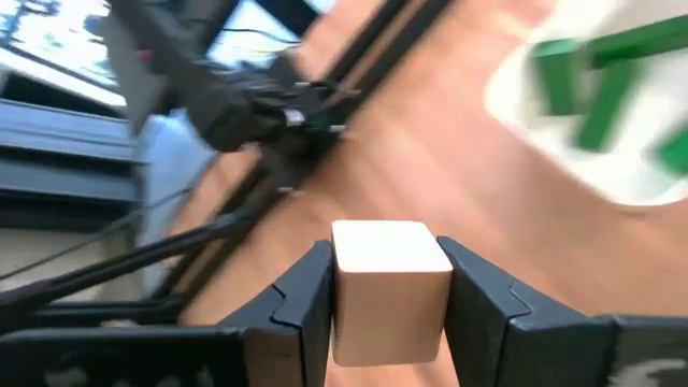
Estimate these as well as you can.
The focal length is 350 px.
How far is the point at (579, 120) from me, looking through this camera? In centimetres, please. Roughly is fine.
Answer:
Approximately 29 cm
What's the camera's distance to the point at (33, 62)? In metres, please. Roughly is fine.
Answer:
Approximately 2.46 m
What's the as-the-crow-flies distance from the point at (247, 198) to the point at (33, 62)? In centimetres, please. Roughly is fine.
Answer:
Approximately 302 cm
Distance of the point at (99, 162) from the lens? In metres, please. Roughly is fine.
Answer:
Approximately 2.53 m
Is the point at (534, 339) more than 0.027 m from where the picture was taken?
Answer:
Yes
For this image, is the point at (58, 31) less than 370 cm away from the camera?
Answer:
Yes
